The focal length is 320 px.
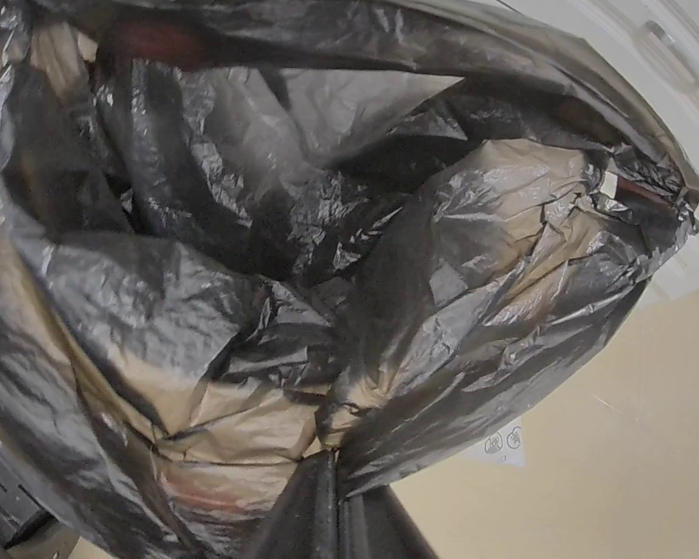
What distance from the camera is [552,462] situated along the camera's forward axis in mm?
355

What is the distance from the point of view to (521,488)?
0.33 metres

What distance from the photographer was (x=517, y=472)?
336 millimetres

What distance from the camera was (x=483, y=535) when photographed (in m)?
0.29

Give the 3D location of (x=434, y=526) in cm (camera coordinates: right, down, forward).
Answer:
(9.8, 26.9, 28.6)

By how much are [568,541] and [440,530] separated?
0.24 m

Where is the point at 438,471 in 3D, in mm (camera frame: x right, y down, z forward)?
(101, 212, 312)

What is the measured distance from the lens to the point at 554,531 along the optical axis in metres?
0.31

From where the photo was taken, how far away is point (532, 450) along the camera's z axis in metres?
0.35

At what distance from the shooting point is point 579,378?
427mm

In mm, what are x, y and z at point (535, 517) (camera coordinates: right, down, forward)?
(249, 307, 317)

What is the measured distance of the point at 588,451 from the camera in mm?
379

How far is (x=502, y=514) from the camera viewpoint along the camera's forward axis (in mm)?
309

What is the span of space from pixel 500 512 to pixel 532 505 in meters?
0.06
